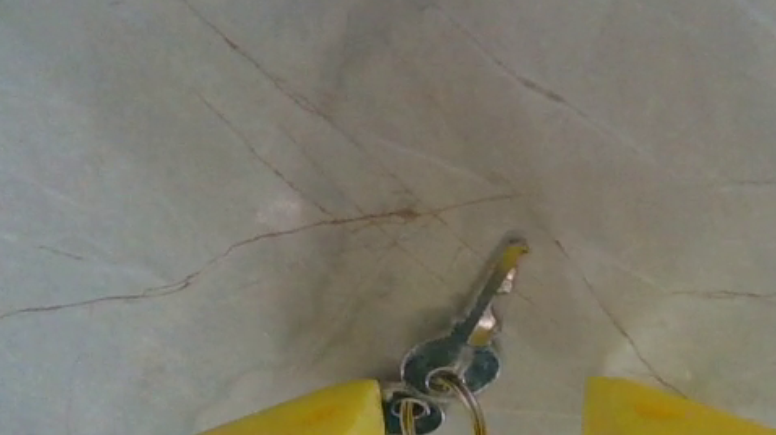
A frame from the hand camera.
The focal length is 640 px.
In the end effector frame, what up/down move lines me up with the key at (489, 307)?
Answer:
18 mm up
